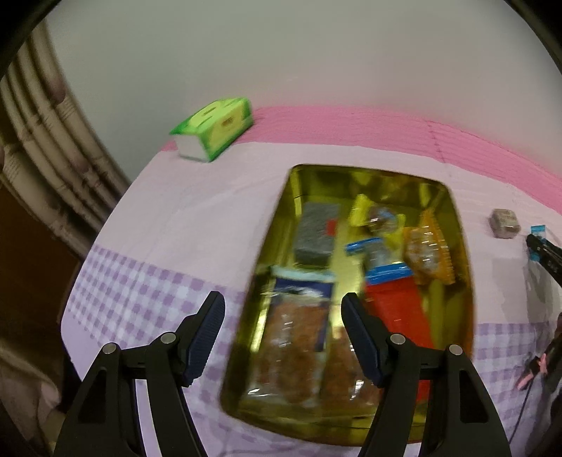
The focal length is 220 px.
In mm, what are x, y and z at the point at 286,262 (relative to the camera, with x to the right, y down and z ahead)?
(4, 24, 214)

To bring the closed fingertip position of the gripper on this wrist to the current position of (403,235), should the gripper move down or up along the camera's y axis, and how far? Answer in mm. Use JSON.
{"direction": "up", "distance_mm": 37}

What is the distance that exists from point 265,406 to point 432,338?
15.5 cm

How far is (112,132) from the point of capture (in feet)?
1.87

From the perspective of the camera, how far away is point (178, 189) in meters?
0.32

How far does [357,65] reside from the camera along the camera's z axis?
29.4cm

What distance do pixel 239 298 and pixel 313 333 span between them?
8.8 cm

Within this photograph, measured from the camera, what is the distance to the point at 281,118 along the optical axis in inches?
15.27

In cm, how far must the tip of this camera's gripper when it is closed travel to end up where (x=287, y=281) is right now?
5.7

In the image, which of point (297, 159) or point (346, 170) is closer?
point (346, 170)

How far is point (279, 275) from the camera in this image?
19.2 cm

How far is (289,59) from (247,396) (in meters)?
0.51

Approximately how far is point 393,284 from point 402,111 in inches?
15.03

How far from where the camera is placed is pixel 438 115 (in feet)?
1.01

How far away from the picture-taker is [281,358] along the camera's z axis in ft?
0.44

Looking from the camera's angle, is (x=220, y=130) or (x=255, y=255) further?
(x=220, y=130)

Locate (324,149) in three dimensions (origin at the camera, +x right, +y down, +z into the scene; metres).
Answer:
(0.066, -0.135, 0.309)

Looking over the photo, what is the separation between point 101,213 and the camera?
70.8 centimetres

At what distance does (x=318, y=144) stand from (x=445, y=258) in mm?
254

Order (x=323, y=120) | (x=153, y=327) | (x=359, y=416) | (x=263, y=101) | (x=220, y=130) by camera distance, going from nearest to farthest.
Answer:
(x=359, y=416)
(x=153, y=327)
(x=220, y=130)
(x=323, y=120)
(x=263, y=101)

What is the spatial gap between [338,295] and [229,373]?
11.6 cm

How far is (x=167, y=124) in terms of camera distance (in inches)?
20.42

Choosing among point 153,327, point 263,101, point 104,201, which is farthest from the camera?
point 104,201

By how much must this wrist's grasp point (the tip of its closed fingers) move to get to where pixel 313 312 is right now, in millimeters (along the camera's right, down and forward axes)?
(23, 20, 20)

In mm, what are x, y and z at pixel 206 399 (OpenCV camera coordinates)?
(-69, 148, 149)

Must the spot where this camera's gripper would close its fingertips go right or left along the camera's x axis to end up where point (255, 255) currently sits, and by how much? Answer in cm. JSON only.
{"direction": "left", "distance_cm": 2.7}

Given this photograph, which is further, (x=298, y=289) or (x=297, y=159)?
(x=297, y=159)
